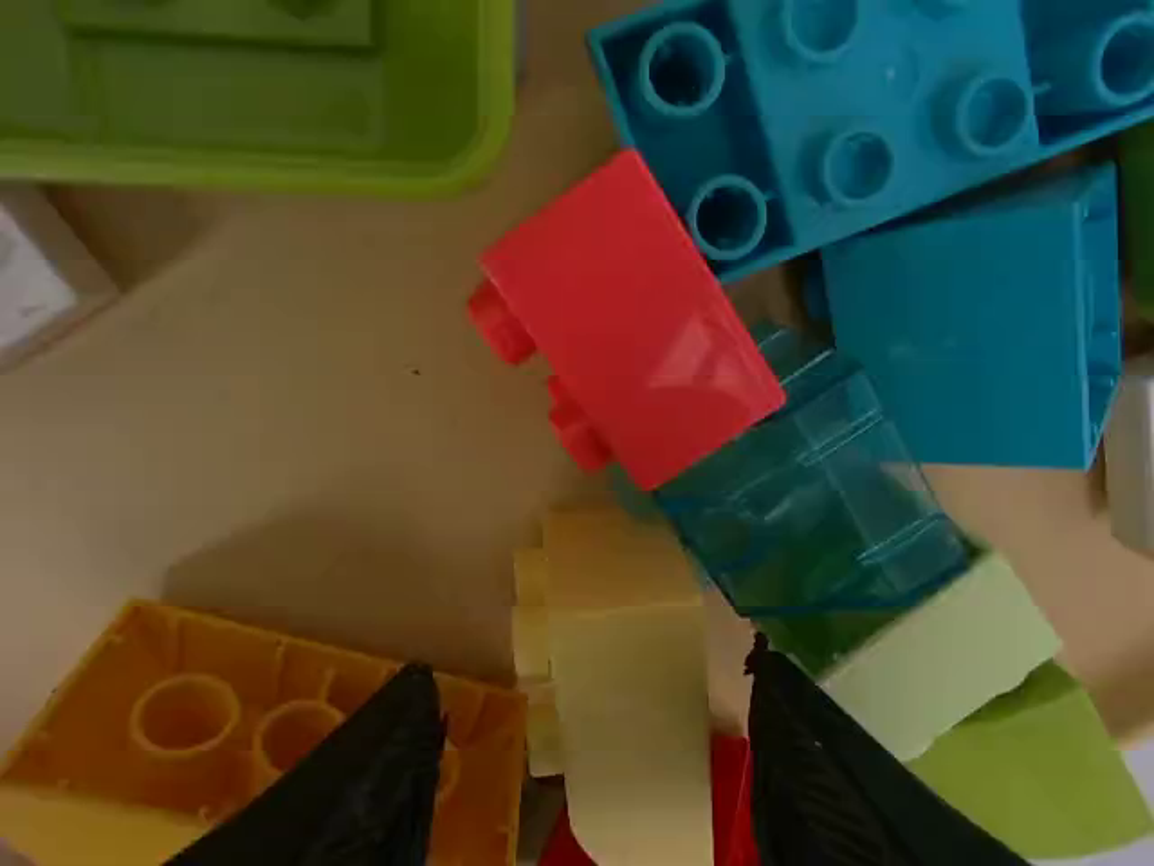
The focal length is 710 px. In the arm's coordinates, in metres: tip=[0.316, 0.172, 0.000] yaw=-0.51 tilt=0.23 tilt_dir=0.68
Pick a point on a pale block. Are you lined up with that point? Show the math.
Pale block: at (633, 722)
Spot straight below the gripper: (596, 695)
Gap right in the image ~ 0.004 m
Gap up in the image ~ 0.001 m
Image right, in the arm's axes = (cos(yaw), sin(yaw)) = (cos(-0.51), sin(-0.51)) = (0.873, -0.488)
Image up, in the arm's axes = (-sin(yaw), cos(yaw)) = (0.488, 0.873)
Move = gap right * image right + gap up * image up = 0.004 * (0.873, -0.488) + 0.001 * (0.488, 0.873) = (0.004, -0.001) m
Goal = tip + move = (0.316, 0.172) + (0.004, -0.001) = (0.320, 0.171) m
Length of the move = sqrt(0.004**2 + (-0.001)**2) = 0.004 m
Lined up (within 0.02 m)? 0.004 < 0.02, so yes
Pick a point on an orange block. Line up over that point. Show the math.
Orange block: at (237, 684)
Spot straight below the gripper: (596, 695)
Gap right in the image ~ -0.055 m
Gap up in the image ~ -0.007 m
Image right, in the arm's axes = (cos(yaw), sin(yaw)) = (cos(-0.51), sin(-0.51)) = (0.873, -0.488)
Image up, in the arm's axes = (-sin(yaw), cos(yaw)) = (0.488, 0.873)
Move = gap right * image right + gap up * image up = -0.055 * (0.873, -0.488) + (-0.007) * (0.488, 0.873) = (-0.051, 0.021) m
Goal = tip + move = (0.316, 0.172) + (-0.051, 0.021) = (0.265, 0.193) m
Length of the move = sqrt((-0.051)**2 + 0.021**2) = 0.055 m
Lined up already (within 0.02 m)? 0.055 >= 0.02, so no
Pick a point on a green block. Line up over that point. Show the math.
Green block: at (938, 657)
Spot straight below the gripper: (596, 695)
Gap right in the image ~ 0.044 m
Gap up in the image ~ 0.007 m
Image right, in the arm's axes = (cos(yaw), sin(yaw)) = (cos(-0.51), sin(-0.51)) = (0.873, -0.488)
Image up, in the arm's axes = (-sin(yaw), cos(yaw)) = (0.488, 0.873)
Move = gap right * image right + gap up * image up = 0.044 * (0.873, -0.488) + 0.007 * (0.488, 0.873) = (0.042, -0.015) m
Goal = tip + move = (0.316, 0.172) + (0.042, -0.015) = (0.358, 0.157) m
Length of the move = sqrt(0.042**2 + (-0.015)**2) = 0.045 m
Lined up already (within 0.02 m)? 0.045 >= 0.02, so no
